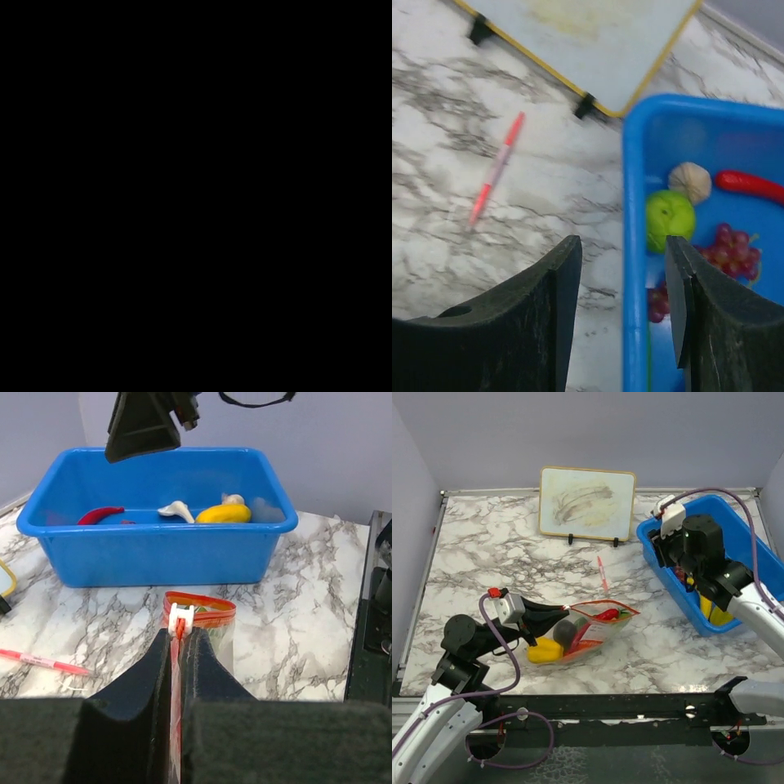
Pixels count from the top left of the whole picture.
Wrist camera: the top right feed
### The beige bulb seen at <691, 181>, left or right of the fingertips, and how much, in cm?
right by 6.4 cm

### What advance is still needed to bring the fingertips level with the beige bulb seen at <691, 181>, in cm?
17.8 cm

